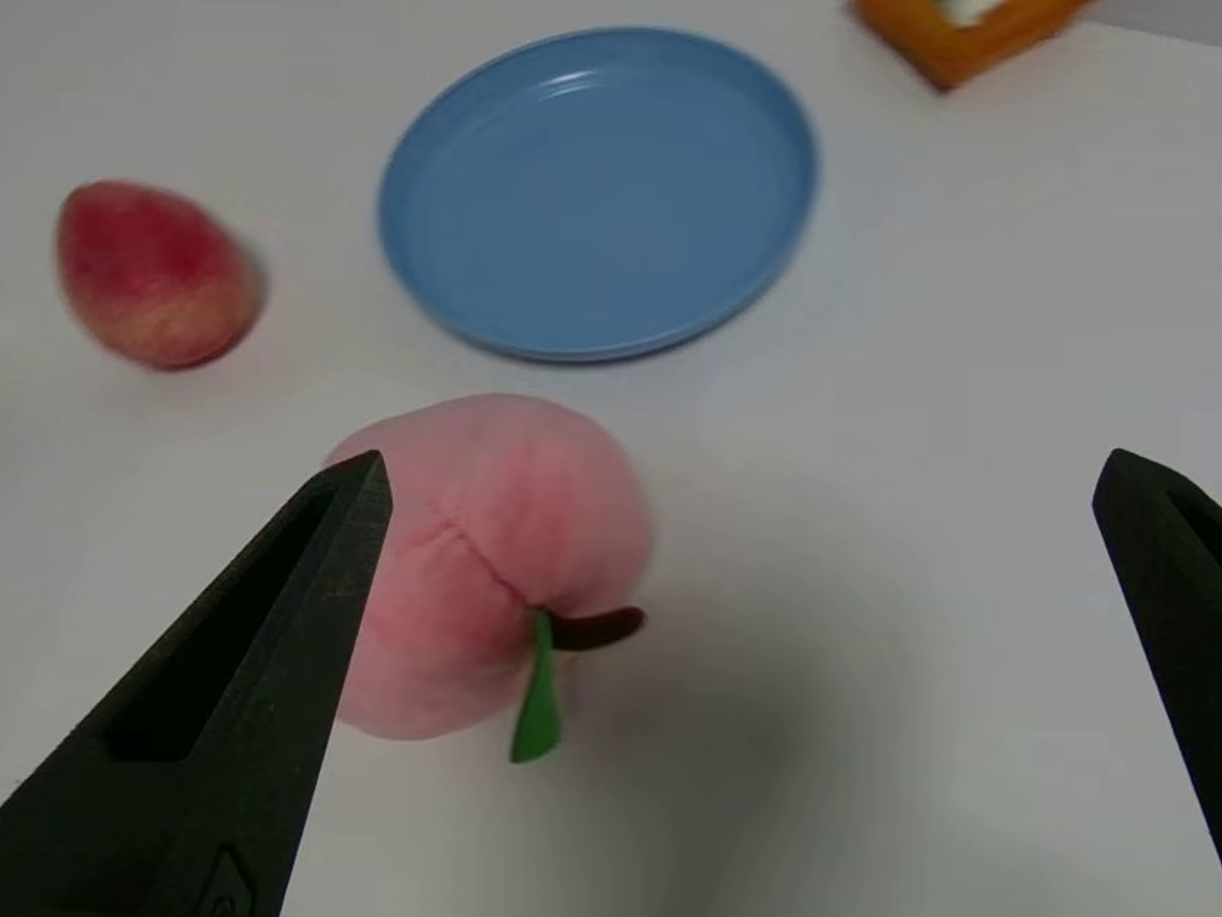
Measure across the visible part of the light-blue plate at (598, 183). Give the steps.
Real size ≈ 19.6 cm
Opposite edges: (380, 194), (811, 194)
Size in pixels = 811 - 380 = 431 px
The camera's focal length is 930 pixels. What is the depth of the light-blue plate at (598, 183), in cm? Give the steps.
Distance = focal length × real size / size in pixels = 930 × 19.6 / 431 = 42.3 cm
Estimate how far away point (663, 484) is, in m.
0.361
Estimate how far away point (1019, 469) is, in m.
0.347
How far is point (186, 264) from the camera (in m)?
0.377
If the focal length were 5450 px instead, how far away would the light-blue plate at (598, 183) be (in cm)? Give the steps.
Distance = focal length × real size / size in pixels = 5450 × 19.6 / 431 = 247.8 cm
